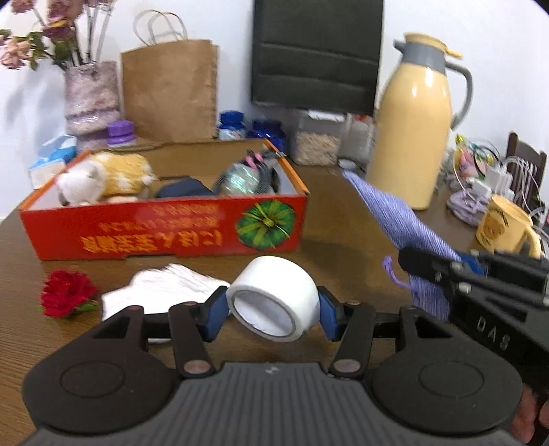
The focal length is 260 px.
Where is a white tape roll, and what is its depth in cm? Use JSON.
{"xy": [273, 296], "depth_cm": 12.1}
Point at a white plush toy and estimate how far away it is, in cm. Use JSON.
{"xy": [105, 174], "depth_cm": 26.7}
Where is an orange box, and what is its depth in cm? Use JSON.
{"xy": [189, 226], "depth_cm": 23.3}
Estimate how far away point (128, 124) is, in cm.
41.0
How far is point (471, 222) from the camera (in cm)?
37.5
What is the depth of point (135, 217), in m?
0.213
